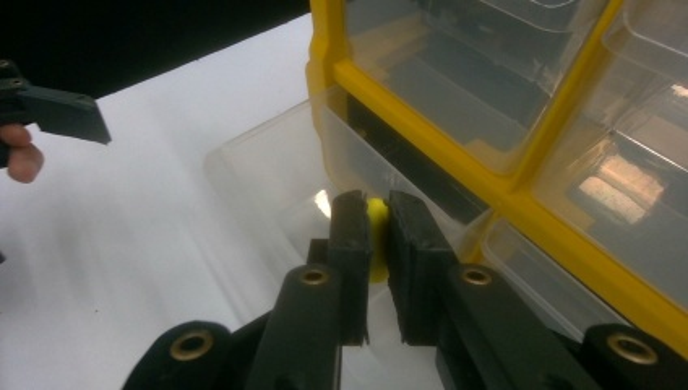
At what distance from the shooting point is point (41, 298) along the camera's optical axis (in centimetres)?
25.5

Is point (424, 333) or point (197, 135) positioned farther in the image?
point (197, 135)

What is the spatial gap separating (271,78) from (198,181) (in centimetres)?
15.2

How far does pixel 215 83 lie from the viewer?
1.297 feet

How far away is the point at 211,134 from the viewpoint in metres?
0.348

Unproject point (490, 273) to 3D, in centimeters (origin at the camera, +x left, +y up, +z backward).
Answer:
(-2.9, -1.6, -6.9)

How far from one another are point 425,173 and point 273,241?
138 mm

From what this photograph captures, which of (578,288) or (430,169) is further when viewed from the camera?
(430,169)

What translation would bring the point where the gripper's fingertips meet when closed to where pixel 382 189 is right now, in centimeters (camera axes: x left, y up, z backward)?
(-1.3, 1.0, -8.8)

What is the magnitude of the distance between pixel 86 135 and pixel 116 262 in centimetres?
11.8

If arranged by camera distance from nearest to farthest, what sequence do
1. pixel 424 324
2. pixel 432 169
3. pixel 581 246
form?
pixel 424 324
pixel 581 246
pixel 432 169

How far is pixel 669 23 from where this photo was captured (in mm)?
76

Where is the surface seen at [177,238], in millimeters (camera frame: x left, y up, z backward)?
(132, -34, -280)

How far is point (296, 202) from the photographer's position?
280mm

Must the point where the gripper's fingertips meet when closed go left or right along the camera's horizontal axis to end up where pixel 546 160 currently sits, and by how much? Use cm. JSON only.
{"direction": "right", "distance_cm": 6.7}

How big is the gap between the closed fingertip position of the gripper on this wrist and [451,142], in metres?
0.075

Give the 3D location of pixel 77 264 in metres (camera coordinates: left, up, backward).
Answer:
(0.205, -0.053, -0.270)

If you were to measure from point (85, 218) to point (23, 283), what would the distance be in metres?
0.061

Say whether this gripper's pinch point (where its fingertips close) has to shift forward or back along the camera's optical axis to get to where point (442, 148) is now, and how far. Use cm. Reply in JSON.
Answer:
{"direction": "forward", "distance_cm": 5.4}

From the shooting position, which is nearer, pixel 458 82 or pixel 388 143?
pixel 458 82

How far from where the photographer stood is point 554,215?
0.456ft

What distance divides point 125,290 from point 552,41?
293 millimetres

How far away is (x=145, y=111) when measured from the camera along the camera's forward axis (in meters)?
0.371

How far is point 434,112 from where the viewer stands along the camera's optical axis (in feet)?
0.546

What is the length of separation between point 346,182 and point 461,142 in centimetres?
9.9

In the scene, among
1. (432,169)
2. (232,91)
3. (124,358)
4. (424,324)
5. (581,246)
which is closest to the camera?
(424,324)

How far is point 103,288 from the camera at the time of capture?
25.7 centimetres
